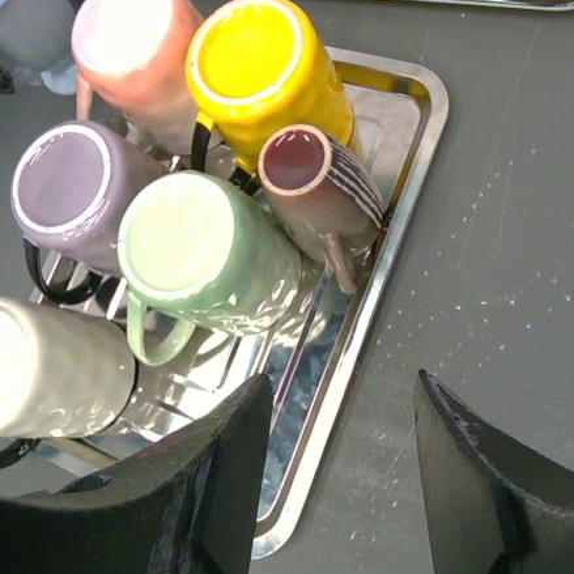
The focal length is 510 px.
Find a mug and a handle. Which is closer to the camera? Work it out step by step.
Mug: at (203, 255), depth: about 27.3 cm
Handle: at (58, 292), depth: about 36.2 cm
Depths: 27.3 < 36.2
Closer to the camera: mug
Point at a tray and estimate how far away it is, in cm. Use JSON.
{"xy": [310, 351], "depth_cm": 34.2}
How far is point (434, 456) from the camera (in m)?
0.115
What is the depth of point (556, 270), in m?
0.317
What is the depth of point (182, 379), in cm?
35.9
